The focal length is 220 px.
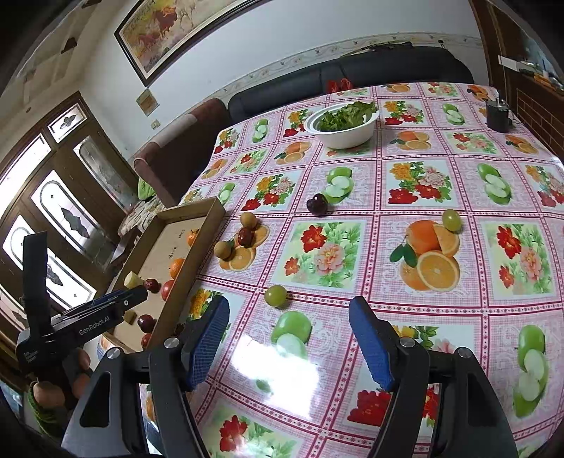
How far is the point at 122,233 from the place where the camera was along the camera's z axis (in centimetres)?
210.8

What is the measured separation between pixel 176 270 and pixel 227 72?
194.1 cm

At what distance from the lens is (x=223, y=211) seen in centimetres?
39.0

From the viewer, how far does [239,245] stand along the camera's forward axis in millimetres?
318

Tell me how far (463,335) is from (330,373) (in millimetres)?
123

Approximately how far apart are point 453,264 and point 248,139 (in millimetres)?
564

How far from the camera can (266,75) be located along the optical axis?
4.558ft

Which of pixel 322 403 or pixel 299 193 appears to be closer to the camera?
pixel 322 403

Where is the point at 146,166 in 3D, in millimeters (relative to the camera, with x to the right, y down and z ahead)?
(-926, -496, 1133)

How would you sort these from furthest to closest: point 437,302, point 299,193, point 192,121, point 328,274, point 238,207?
1. point 192,121
2. point 238,207
3. point 299,193
4. point 328,274
5. point 437,302

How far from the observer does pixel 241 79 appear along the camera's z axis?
1456mm

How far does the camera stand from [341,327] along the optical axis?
18.6 cm

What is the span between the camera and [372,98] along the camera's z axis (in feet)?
1.348

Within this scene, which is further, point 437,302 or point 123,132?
point 123,132

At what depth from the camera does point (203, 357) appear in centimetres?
7.7

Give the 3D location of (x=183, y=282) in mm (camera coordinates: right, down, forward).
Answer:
(-149, 57, 282)

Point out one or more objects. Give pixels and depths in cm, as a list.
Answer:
- dark plum (316, 205): 27.9 cm
- green grape (276, 295): 21.9 cm
- red date (246, 237): 30.7 cm
- tray (197, 240): 31.7 cm

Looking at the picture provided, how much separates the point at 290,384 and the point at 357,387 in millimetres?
60
